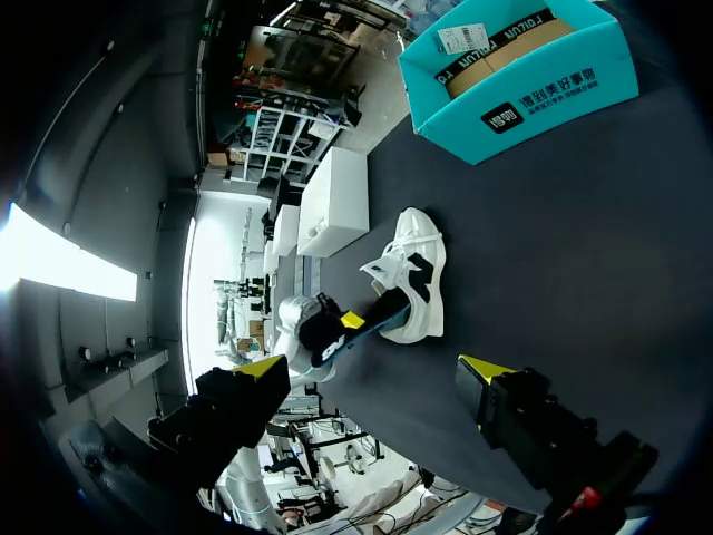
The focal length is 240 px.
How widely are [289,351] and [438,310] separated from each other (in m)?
0.375

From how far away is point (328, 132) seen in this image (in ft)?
10.262

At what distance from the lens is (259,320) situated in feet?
13.749

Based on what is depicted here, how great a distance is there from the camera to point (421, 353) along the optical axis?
0.497 m

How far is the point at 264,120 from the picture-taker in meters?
2.715

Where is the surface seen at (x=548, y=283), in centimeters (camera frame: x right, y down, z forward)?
(25.8, 1.4, 27.4)

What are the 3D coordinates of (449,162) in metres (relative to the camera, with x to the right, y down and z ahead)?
(0.168, -0.247, 0.455)

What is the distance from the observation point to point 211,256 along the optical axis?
13.037 ft

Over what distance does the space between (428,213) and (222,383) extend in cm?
51.2

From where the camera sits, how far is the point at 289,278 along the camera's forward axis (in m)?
1.832

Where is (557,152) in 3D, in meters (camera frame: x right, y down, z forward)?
(0.291, -0.193, 0.245)

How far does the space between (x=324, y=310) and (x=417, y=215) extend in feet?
0.903

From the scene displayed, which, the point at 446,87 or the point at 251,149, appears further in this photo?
the point at 251,149

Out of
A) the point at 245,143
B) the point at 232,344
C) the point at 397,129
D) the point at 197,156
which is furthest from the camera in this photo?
the point at 197,156

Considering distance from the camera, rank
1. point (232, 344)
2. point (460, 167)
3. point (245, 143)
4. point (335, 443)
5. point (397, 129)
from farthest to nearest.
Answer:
1. point (245, 143)
2. point (335, 443)
3. point (232, 344)
4. point (397, 129)
5. point (460, 167)

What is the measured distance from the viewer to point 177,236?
3.531 meters

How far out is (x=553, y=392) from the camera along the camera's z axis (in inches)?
9.34

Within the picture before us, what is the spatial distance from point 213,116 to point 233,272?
118.75 inches

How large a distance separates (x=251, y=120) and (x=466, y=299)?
3761mm

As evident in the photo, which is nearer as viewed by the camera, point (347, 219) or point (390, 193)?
point (390, 193)

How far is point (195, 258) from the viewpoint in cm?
381.8

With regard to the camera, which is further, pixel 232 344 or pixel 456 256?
pixel 232 344

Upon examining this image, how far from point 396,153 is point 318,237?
373 mm
